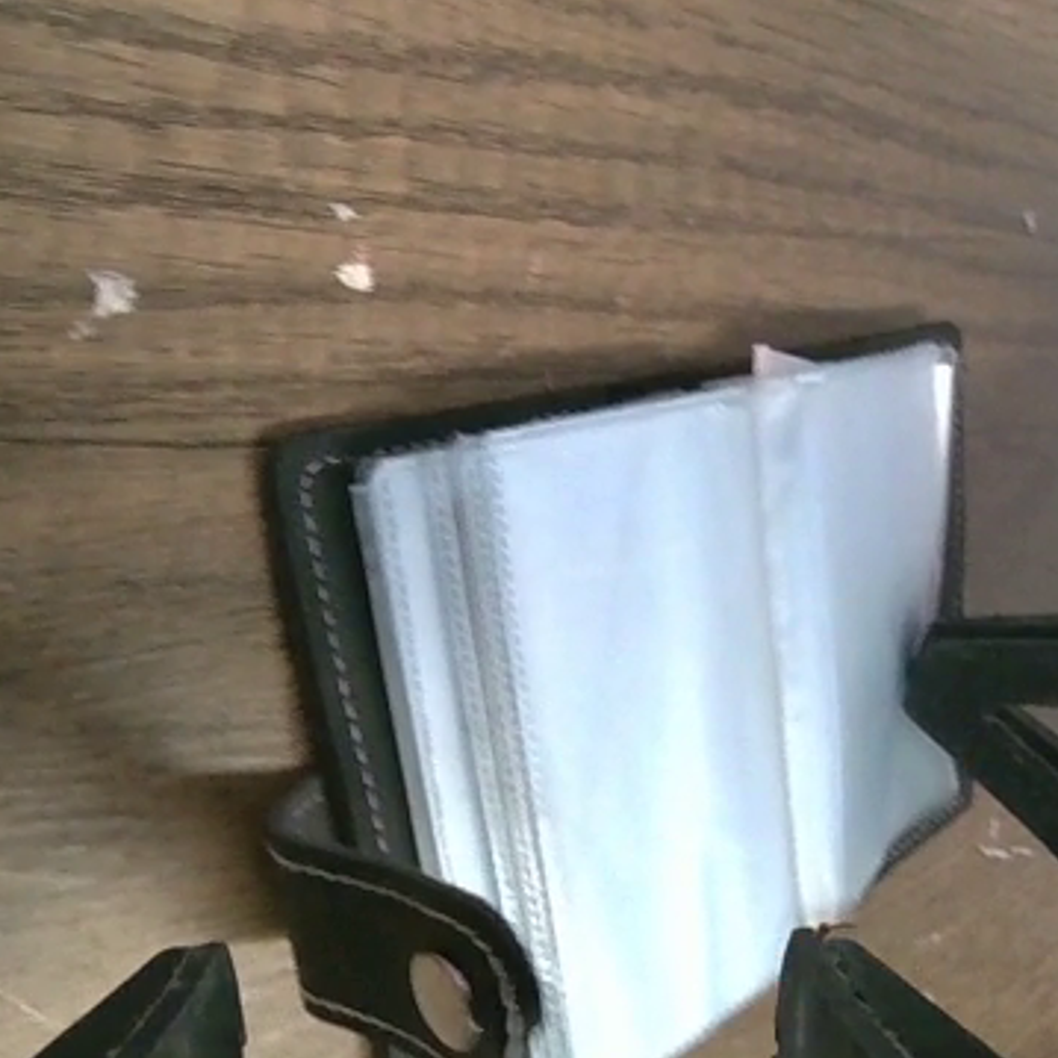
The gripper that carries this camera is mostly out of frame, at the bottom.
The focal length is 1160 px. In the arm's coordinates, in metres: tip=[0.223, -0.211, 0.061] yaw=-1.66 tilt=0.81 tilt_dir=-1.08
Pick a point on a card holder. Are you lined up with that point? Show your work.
Card holder: pixel (363, 926)
Where the gripper would land if lowered straight down: (202, 877)
Gap right in the image ≈ 0.007 m
Gap up in the image ≈ -0.001 m
Image right, in the arm's axes = (cos(yaw), sin(yaw)) = (cos(-1.66), sin(-1.66)) = (-0.089, -0.996)
Image up, in the arm's axes = (-sin(yaw), cos(yaw)) = (0.996, -0.089)
Move = gap right × image right + gap up × image up = 0.007 × (-0.089, -0.996) + (-0.001) × (0.996, -0.089) = (-0.002, -0.007) m
New position = tip + move = (0.223, -0.211) + (-0.002, -0.007) = (0.221, -0.218) m
Length of the move = √((-0.002)² + (-0.007)²) = 0.007 m
Lined up (within 0.02 m)? 0.007 < 0.02, so yes
